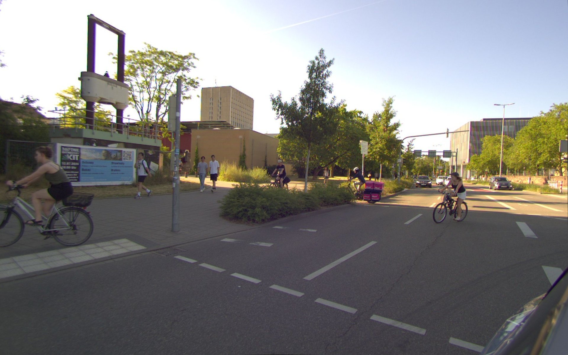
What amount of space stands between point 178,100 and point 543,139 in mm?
84712

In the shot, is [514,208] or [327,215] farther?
[514,208]

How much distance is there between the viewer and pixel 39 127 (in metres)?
20.9

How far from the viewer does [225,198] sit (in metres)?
9.38

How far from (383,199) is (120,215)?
534 inches

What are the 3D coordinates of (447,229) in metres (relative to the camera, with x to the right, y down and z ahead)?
(4.54, 1.45, 7.96)

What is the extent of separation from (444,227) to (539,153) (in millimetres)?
78115

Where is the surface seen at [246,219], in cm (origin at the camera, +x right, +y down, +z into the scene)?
(-99, 126, 852)

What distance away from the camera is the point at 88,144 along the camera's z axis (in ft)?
43.0

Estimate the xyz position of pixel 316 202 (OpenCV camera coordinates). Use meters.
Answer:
(1.38, 1.03, 10.98)

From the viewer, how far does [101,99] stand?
20878 mm

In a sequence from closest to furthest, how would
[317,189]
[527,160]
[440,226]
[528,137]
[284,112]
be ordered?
[440,226]
[284,112]
[317,189]
[528,137]
[527,160]

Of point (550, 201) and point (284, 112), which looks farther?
point (550, 201)

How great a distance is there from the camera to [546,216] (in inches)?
429

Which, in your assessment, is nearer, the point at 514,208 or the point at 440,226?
the point at 440,226

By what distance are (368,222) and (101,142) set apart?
13158mm

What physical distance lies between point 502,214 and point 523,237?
5.14 meters

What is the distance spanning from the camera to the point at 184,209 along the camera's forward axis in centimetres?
972

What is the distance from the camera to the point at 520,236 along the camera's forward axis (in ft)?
23.3

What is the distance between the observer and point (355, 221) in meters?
9.04

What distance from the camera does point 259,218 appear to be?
8.42 meters

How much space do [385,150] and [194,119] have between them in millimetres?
39375

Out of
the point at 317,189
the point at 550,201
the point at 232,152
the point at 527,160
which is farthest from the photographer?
the point at 527,160
